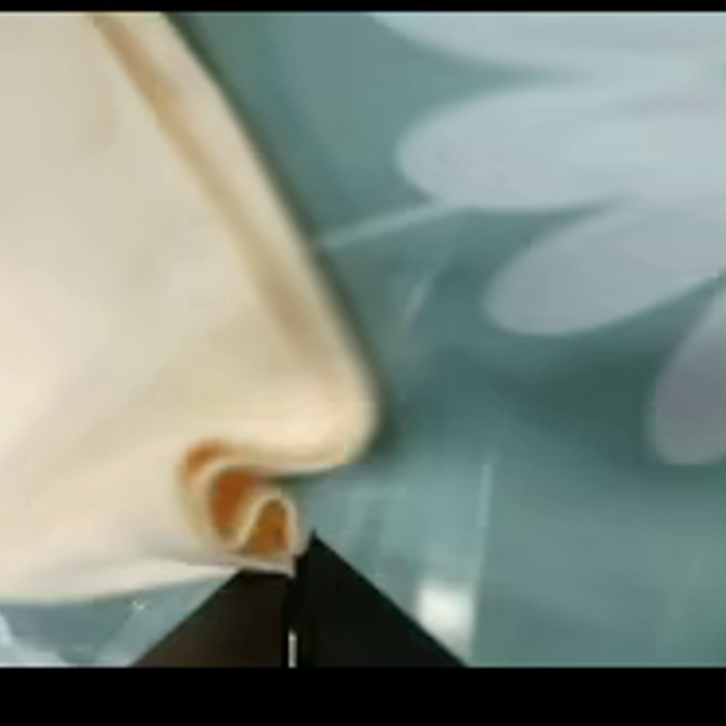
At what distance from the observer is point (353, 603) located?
154 mm

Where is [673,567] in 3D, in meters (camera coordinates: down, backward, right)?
(0.034, -0.155, 0.052)

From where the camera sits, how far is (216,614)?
146 mm

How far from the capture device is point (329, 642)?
144 mm

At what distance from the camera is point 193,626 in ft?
0.46

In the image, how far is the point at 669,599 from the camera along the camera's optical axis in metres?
0.16

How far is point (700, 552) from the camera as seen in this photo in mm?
149

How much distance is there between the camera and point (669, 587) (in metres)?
0.16

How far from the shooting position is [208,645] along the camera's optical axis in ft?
0.44

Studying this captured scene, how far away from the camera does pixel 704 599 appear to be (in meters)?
0.16
